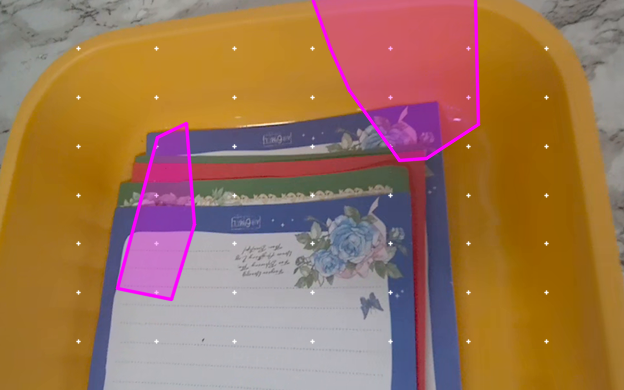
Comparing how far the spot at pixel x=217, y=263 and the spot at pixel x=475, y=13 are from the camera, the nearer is the spot at pixel x=475, y=13.
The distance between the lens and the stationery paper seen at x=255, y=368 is 0.208 m.
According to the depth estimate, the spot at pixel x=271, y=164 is 0.237 m from the camera.
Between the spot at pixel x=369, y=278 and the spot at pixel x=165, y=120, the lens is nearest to the spot at pixel x=369, y=278.
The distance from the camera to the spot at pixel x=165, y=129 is 0.254 m.
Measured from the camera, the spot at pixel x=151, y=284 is 0.227 m away.
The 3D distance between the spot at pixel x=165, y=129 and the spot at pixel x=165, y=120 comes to 0.007 m.
